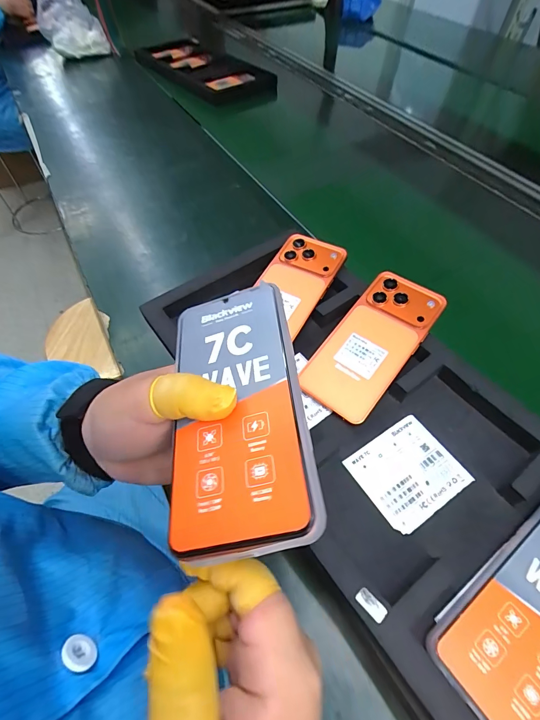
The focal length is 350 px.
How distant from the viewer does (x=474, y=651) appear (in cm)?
22.2

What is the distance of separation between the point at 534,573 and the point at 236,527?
0.747 feet

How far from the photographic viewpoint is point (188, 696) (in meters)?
0.124

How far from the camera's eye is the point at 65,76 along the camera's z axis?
3.656 feet

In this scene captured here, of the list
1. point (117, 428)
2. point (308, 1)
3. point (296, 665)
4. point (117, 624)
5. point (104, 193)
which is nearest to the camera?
point (296, 665)

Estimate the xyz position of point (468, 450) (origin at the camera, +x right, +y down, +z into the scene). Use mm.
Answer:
(176, 80, 306)

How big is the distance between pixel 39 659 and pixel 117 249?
2.025 feet

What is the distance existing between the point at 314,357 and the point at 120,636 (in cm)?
26.2

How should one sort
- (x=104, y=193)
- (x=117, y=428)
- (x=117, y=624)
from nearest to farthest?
(x=117, y=428)
(x=117, y=624)
(x=104, y=193)

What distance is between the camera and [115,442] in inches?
8.47

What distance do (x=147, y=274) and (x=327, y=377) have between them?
427 mm

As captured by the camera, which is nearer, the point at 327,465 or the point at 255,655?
the point at 255,655

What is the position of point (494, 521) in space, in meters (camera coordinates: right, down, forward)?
(0.177, 0.127, 0.272)

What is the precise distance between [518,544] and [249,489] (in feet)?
0.726

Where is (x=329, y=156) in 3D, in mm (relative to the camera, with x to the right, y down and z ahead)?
(158, -538, 915)

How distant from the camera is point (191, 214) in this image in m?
0.686

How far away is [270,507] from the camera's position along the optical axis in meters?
0.162

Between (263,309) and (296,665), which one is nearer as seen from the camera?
(296,665)

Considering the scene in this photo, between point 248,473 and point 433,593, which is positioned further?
point 433,593

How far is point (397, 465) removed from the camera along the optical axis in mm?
299

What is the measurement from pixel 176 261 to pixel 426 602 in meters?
0.589

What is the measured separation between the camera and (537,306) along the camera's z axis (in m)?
0.682

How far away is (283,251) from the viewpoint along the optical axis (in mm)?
417
